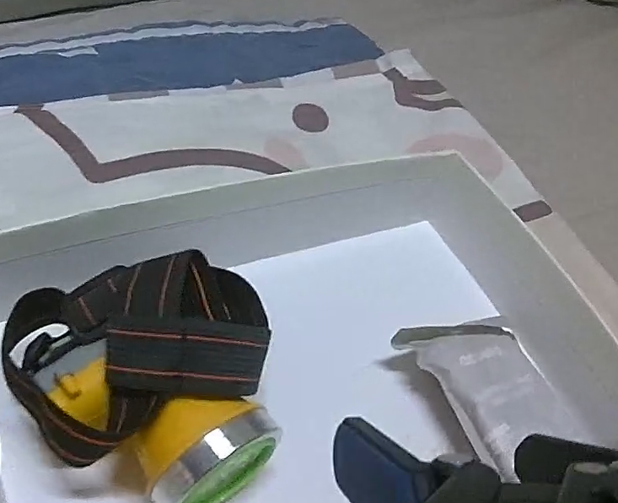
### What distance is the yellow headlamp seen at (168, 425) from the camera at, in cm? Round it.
Depth: 20 centimeters.

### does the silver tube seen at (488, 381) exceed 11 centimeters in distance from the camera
Yes.

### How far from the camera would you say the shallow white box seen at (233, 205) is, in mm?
I'd say 289 millimeters.

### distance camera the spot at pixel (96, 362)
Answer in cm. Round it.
Somewhere near 20 centimeters.

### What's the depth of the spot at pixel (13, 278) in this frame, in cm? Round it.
Looks like 24 centimeters.

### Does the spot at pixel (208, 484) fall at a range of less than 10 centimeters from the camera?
No.

